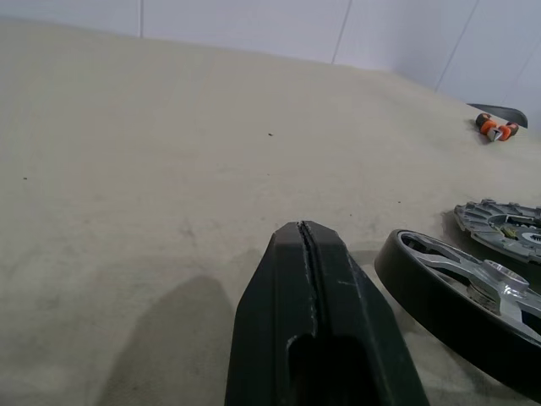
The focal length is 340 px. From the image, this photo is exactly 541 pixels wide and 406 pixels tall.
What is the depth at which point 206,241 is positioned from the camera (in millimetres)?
141

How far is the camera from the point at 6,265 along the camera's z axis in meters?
0.110

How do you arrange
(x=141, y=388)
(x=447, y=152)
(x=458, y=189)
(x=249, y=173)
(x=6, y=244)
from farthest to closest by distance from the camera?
(x=447, y=152) → (x=458, y=189) → (x=249, y=173) → (x=6, y=244) → (x=141, y=388)

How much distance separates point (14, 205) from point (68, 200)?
0.064 feet

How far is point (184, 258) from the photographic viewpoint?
0.131 m

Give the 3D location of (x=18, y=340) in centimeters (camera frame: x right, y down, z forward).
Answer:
(-7.1, 3.9, 9.2)

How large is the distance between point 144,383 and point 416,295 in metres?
0.084

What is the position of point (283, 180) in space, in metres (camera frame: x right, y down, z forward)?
(0.008, -0.013, 0.203)

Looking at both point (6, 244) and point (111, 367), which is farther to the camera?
point (6, 244)

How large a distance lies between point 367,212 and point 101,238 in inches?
5.52

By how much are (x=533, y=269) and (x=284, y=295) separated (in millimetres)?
176

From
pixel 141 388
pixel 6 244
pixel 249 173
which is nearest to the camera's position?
pixel 141 388

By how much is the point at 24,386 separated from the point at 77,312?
0.023 metres

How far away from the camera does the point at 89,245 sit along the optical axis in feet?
0.410

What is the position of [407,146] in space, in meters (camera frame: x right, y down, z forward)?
(0.134, -0.054, 0.320)

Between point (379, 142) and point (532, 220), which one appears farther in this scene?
point (379, 142)

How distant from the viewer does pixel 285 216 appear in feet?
0.565

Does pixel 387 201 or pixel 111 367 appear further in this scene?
pixel 387 201

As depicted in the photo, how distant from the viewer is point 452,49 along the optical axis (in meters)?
0.835

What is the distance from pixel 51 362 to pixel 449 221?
215 millimetres

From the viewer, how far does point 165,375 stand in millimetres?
92

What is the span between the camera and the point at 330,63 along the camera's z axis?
70.7 cm

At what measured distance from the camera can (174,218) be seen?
0.150 m
